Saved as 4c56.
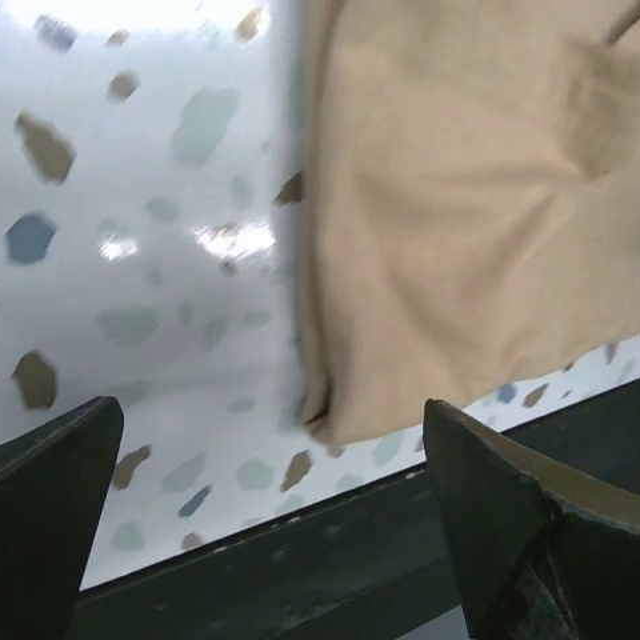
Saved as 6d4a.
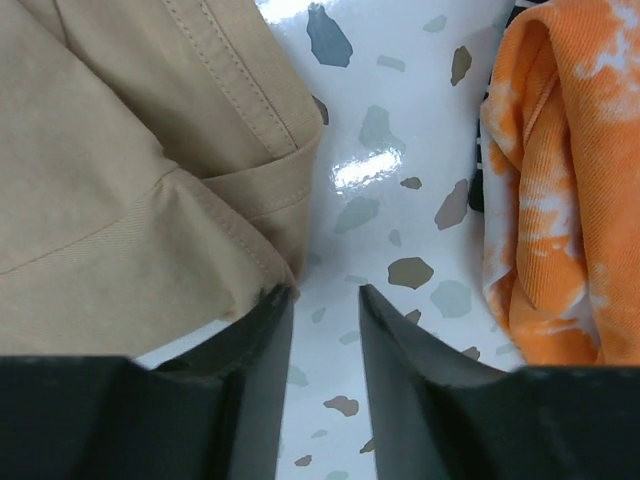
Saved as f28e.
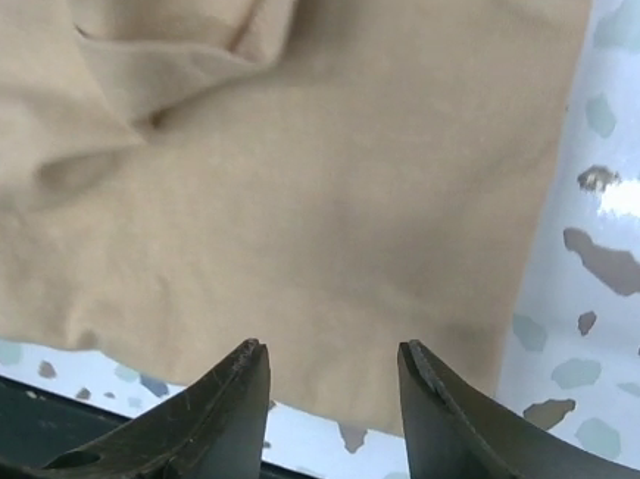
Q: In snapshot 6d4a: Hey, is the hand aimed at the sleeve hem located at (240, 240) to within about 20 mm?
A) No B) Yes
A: A
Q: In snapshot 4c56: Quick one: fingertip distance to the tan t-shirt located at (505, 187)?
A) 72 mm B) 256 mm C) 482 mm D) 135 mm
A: D
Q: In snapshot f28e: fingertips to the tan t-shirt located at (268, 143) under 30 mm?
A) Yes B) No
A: B
